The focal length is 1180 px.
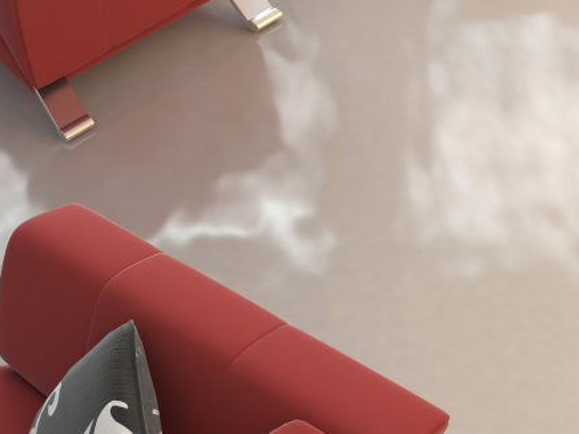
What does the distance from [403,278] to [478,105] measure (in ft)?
2.24

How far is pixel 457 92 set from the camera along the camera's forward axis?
11.5 feet

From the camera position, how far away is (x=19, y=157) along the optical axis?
133 inches

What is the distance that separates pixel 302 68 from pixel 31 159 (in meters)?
0.85

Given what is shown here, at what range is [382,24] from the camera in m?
3.71

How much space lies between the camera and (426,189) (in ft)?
10.6

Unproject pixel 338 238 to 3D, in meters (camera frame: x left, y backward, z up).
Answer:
(-0.13, -3.12, -0.06)

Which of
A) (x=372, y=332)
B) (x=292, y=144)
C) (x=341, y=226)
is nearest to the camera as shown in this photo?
(x=372, y=332)

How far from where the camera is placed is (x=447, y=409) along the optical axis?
274cm

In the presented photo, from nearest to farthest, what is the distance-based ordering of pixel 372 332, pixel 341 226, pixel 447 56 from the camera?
pixel 372 332 → pixel 341 226 → pixel 447 56

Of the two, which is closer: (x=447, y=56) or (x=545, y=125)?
(x=545, y=125)

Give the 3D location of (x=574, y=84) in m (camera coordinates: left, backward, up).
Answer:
(-0.81, -3.50, 0.37)

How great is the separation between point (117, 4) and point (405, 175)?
0.95 metres

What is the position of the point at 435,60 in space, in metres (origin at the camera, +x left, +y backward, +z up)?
(-0.43, -3.59, 0.46)

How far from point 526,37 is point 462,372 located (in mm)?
1254

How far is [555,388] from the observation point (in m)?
2.78

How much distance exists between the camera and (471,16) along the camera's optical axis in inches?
147

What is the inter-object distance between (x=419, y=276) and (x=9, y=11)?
1.29 metres

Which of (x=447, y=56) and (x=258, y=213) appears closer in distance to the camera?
(x=258, y=213)

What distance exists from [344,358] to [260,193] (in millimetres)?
1285

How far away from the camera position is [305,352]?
200 cm

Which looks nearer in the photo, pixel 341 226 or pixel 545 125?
pixel 341 226

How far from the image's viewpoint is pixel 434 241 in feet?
10.2
